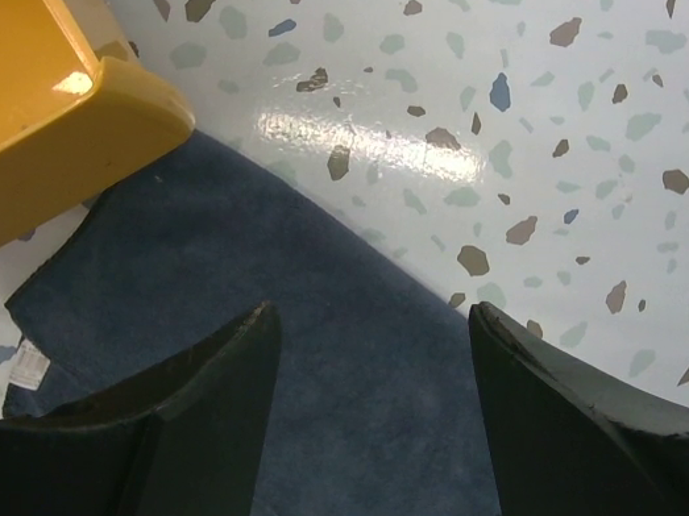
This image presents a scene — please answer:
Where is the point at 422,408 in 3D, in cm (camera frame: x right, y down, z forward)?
(4.6, 8.8, 30.2)

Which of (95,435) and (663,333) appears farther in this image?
(663,333)

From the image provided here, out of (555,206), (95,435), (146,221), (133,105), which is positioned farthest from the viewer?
(555,206)

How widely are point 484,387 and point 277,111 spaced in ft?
0.698

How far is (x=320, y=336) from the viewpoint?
0.296 m

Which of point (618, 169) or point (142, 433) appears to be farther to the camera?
point (618, 169)

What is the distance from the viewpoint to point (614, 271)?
0.307 meters

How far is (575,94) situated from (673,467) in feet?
0.968

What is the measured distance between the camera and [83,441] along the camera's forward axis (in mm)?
54

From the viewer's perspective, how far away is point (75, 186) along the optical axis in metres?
0.176

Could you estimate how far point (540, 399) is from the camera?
84mm

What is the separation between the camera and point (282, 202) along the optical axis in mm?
287

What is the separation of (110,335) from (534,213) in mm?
251

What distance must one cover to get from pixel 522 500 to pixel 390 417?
21.3cm

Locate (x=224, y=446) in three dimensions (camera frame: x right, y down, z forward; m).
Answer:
(-0.022, 0.035, 0.099)

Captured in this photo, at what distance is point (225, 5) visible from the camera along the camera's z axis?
28.6 centimetres

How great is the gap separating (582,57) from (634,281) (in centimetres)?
13.9

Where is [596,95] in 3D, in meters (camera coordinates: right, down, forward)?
(0.150, -0.097, 0.296)

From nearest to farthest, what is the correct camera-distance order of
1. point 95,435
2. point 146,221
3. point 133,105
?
1. point 95,435
2. point 133,105
3. point 146,221

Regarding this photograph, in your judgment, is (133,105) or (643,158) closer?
(133,105)

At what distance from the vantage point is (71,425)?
0.063 metres

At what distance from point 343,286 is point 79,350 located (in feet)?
0.486

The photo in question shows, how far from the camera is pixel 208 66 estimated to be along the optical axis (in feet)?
0.947
